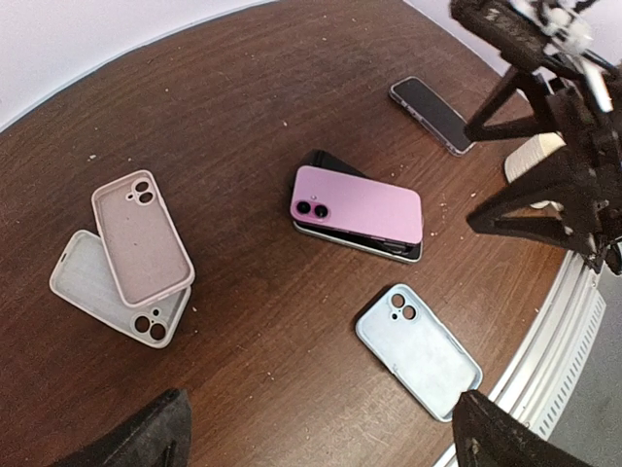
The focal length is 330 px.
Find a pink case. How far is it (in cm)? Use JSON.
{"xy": [381, 211], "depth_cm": 34.7}
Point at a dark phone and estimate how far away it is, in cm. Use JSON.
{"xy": [318, 158], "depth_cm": 37.4}
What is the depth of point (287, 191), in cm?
36.4
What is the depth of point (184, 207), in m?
0.33
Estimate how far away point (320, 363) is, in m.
0.30
